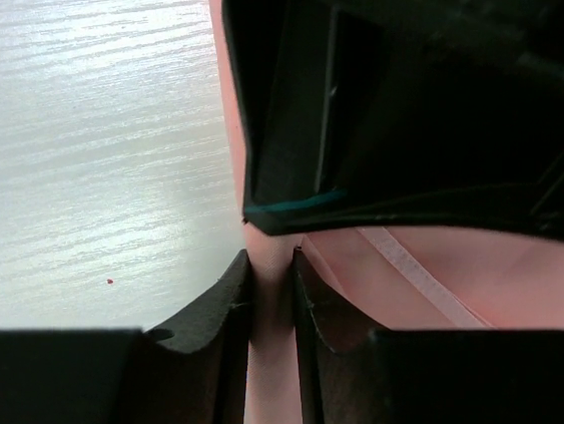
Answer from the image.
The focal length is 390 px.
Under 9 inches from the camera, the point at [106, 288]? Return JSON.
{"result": true}
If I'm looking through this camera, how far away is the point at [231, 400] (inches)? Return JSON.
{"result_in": 3.8}
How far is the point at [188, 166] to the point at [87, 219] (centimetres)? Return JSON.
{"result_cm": 4.2}
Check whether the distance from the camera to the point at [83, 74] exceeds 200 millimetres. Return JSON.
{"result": false}
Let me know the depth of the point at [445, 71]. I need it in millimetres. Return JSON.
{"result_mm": 65}
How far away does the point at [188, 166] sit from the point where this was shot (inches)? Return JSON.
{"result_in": 5.7}
